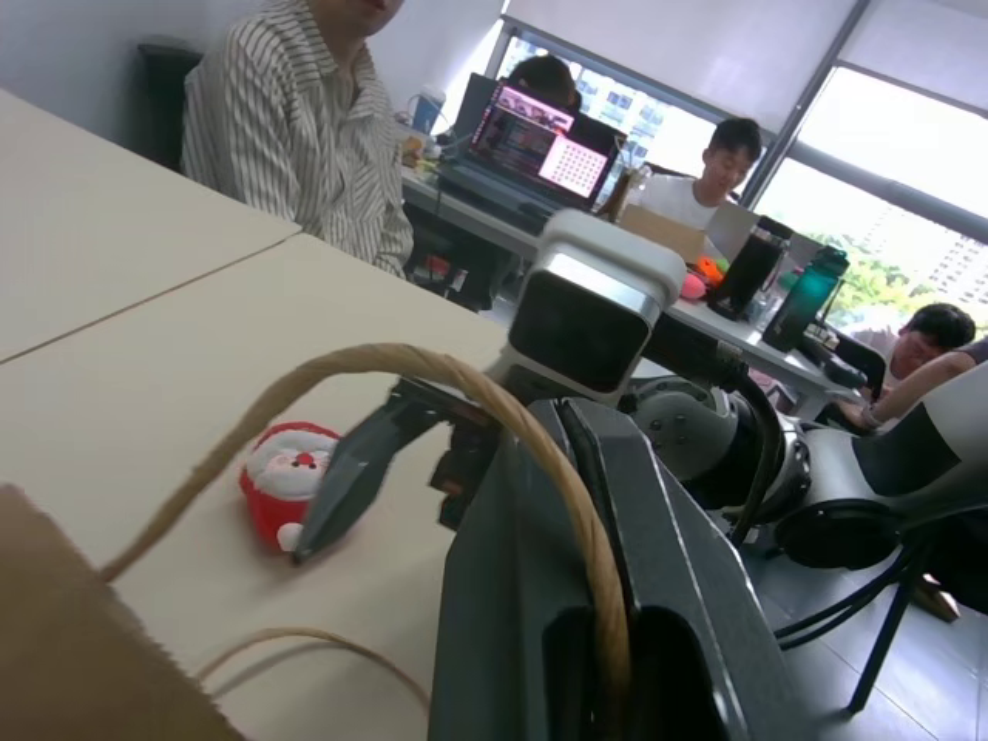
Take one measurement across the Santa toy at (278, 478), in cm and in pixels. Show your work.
True size ≈ 6.6 cm
Endpoints: (256, 532), (303, 421)
Size in pixels = √((303 - 256)² + (532 - 421)²) = 121 px
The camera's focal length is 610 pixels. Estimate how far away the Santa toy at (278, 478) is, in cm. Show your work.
Depth = focal length × true size / size in pixels = 610 × 6.6 / 121 = 33.3 cm
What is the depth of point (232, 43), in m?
0.965
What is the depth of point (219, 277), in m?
0.533
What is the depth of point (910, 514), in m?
0.313
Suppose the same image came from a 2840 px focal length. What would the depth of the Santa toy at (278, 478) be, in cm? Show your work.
Depth = focal length × true size / size in pixels = 2840 × 6.6 / 121 = 154.9 cm
